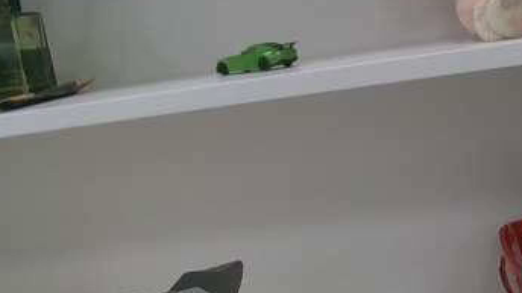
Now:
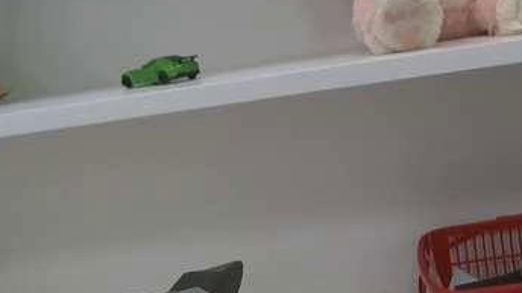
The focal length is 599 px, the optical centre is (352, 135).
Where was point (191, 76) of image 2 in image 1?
[288, 64]
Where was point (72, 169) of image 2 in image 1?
[145, 160]
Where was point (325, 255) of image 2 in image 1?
[399, 248]
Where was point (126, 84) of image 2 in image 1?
[222, 71]
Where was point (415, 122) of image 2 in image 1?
[493, 113]
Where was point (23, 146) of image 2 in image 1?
[97, 137]
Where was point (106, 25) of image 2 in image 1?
[185, 14]
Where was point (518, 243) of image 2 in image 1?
out of view
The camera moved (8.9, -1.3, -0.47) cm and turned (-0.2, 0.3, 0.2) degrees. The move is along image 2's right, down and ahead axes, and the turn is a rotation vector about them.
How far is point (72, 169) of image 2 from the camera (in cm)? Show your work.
In image 1: (145, 160)
Lens distortion: small
Without the rotation = (145, 160) rotated by (0.2, -0.3, -0.2) degrees = (142, 159)
Disparity in x = 142 - 72 = 70 px
Pixels from centre = 142 - 352 = -210 px
Depth = (focal length × move right - pixels from centre × move ahead) / disparity = (599 × 8.9 - (-210) × (-0.47)) / 70 = (5331.1 - 98.7) / 70 = 5232.4 / 70 = 74.7 cm
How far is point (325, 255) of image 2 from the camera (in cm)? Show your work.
In image 1: (399, 248)
Lens distortion: small
Without the rotation = (399, 248) rotated by (0.2, -0.3, -0.2) degrees = (396, 246)
Disparity in x = 396 - 325 = 71 px
Pixels from centre = 396 - 352 = 44 px
Depth = (focal length × move right - pixels from centre × move ahead) / disparity = (599 × 8.9 - 44 × (-0.47)) / 71 = (5331.1 - (-20.68)) / 71 = 5351.78 / 71 = 75.4 cm
